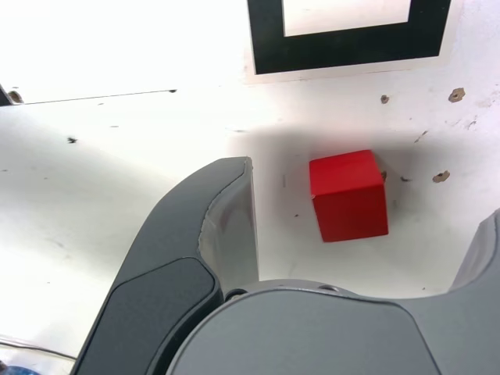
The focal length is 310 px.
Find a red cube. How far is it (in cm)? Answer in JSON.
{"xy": [348, 194], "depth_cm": 17.1}
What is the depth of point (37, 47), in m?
0.182
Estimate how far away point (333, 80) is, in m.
0.173
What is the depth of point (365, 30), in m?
0.156
